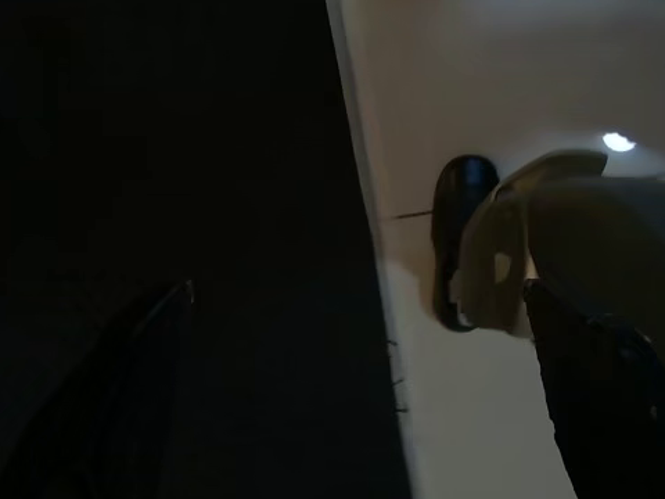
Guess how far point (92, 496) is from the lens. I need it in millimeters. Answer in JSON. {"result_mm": 66}
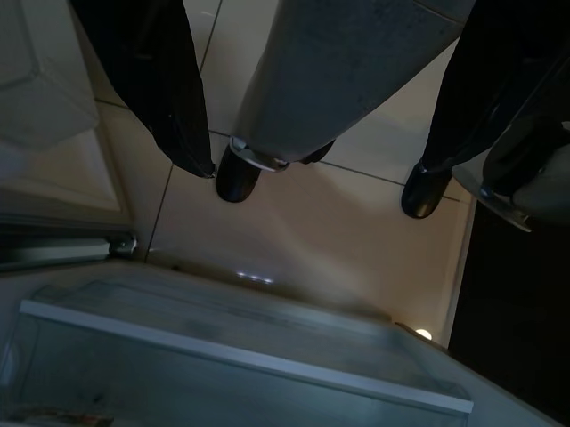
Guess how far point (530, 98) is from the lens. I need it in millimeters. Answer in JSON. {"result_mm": 71}
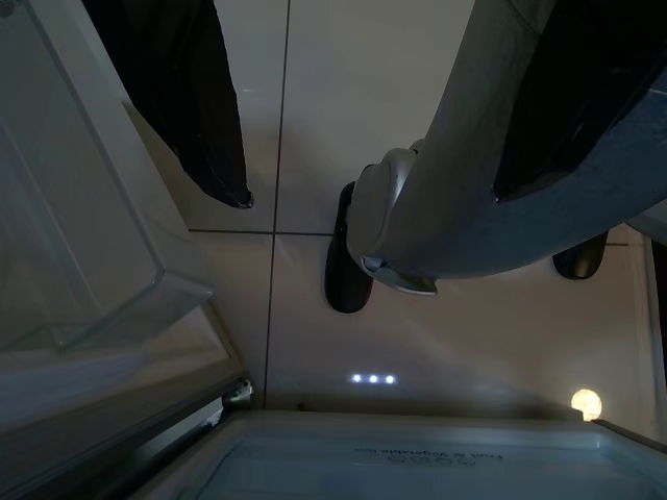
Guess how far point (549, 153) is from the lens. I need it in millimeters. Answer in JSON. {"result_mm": 85}
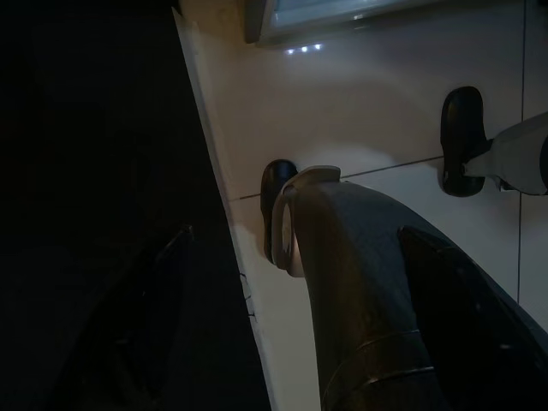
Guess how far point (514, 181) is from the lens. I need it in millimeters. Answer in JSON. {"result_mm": 423}
